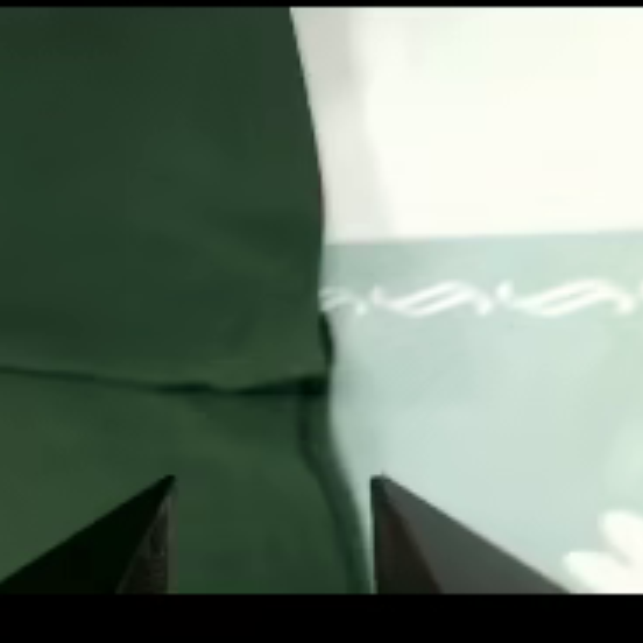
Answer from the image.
Prompt: what depth is the spot at pixel (x=138, y=571) at
A) 15 cm B) 7 cm C) 10 cm D) 23 cm
Response: A) 15 cm

Prompt: what depth is the spot at pixel (x=186, y=277) at
A) 27 cm B) 55 cm C) 113 cm
Response: A) 27 cm

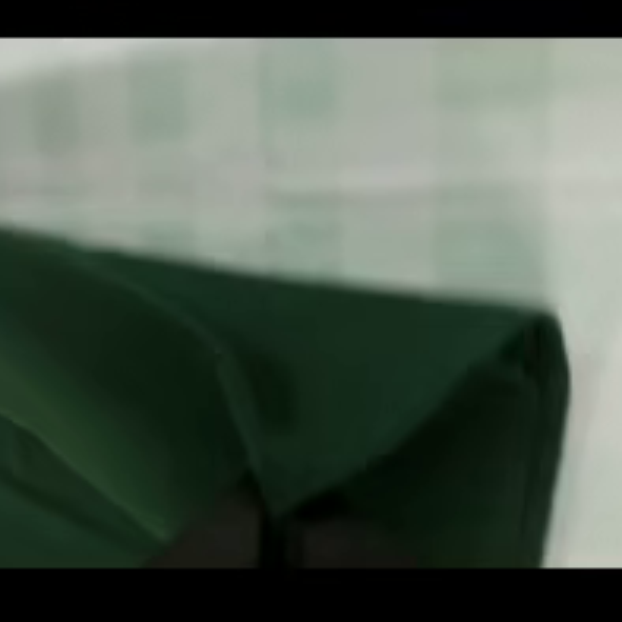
Prompt: what depth is the spot at pixel (x=254, y=77) at
A) 121 cm B) 31 cm C) 61 cm D) 15 cm
Response: B) 31 cm

Prompt: what depth is the spot at pixel (x=348, y=200) at
A) 16 cm B) 52 cm C) 9 cm D) 29 cm
Response: D) 29 cm

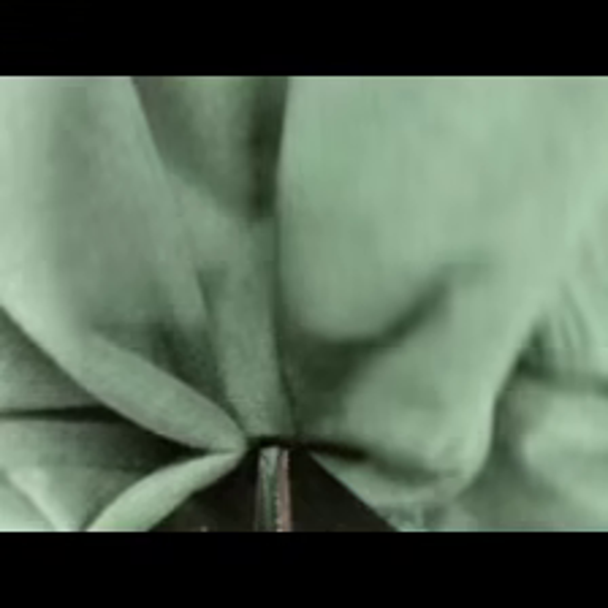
Prompt: what depth is the spot at pixel (x=327, y=492) at
A) 2 cm B) 15 cm C) 8 cm D) 4 cm
Response: B) 15 cm

Prompt: what depth is the spot at pixel (x=313, y=487) at
A) 16 cm B) 33 cm C) 71 cm D) 7 cm
Response: A) 16 cm

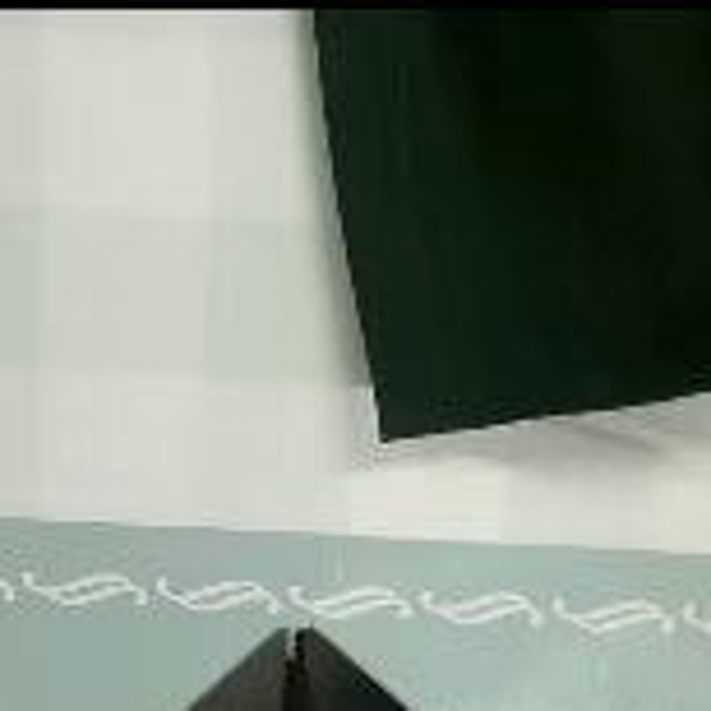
Prompt: what depth is the spot at pixel (x=117, y=482) at
A) 29 cm B) 46 cm
Response: A) 29 cm

Prompt: what depth is the spot at pixel (x=644, y=584) at
A) 31 cm B) 21 cm
Response: A) 31 cm

